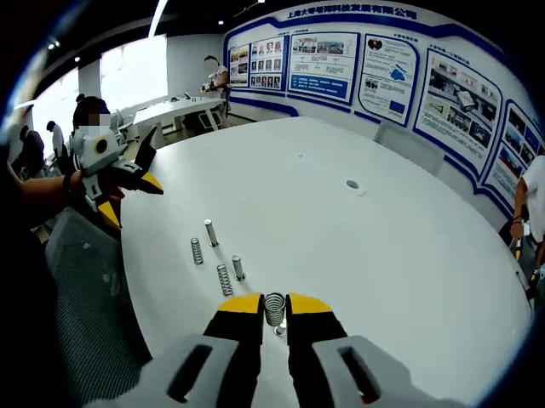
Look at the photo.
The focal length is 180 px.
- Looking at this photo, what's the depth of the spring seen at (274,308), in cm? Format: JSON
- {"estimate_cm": 11}
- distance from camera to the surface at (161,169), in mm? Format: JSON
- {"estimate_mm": 519}
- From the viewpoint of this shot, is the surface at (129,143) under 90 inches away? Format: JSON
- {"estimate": false}
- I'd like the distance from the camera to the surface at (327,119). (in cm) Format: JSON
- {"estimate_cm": 224}
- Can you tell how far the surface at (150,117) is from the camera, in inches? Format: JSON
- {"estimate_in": 58}
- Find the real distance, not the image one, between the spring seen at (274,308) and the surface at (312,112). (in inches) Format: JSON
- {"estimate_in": 109}
